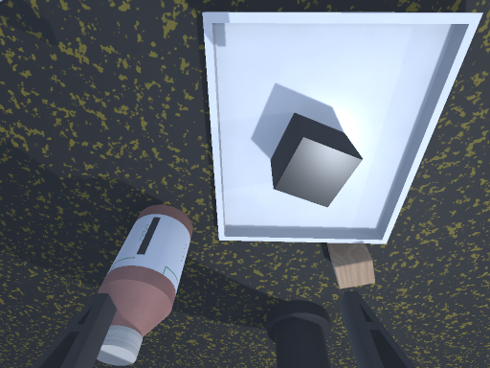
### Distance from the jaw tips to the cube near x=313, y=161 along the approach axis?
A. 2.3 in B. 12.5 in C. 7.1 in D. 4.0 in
D.

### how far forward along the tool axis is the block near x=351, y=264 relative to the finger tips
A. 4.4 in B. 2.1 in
A.

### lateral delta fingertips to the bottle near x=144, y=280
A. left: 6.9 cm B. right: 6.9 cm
A.

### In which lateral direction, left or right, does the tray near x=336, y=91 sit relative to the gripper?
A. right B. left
A.

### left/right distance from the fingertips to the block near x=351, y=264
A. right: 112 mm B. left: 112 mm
A.

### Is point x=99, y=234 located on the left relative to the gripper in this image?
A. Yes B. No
A.

